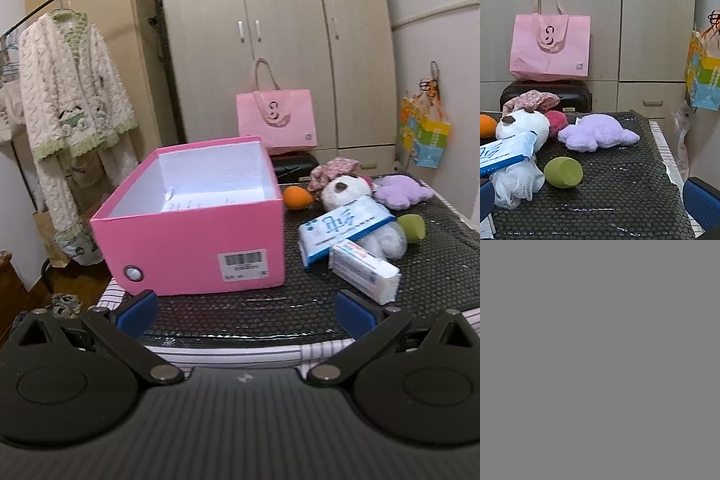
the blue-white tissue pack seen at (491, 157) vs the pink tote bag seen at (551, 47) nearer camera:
the blue-white tissue pack
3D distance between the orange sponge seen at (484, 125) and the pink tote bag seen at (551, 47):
0.722 m
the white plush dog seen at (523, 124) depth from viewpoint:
0.413 m
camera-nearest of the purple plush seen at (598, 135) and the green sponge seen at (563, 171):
the green sponge
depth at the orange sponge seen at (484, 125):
0.464 m
